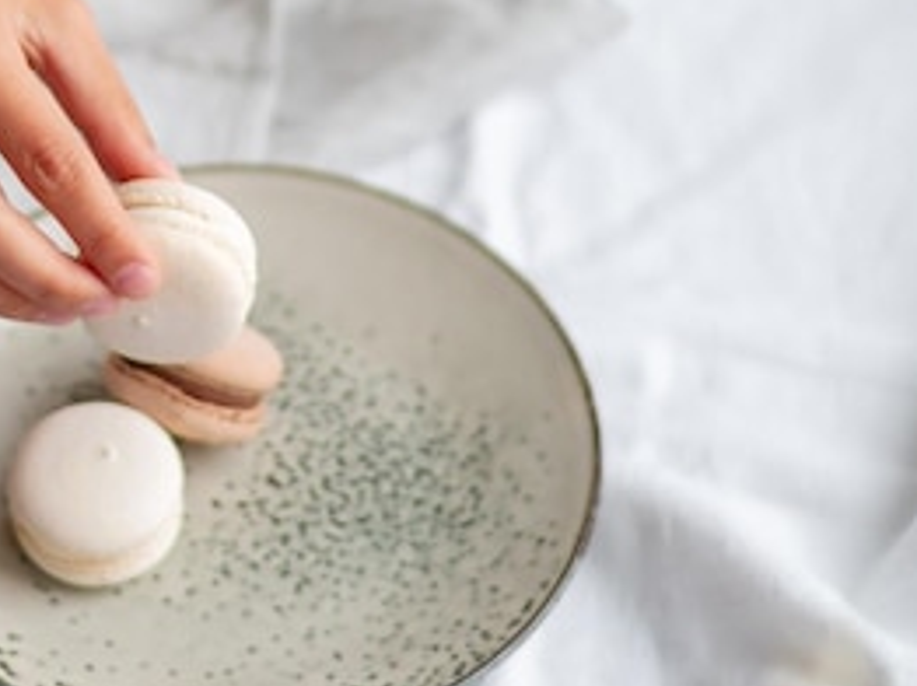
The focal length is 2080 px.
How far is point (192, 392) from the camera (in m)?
0.79
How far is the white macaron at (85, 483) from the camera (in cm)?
75.6
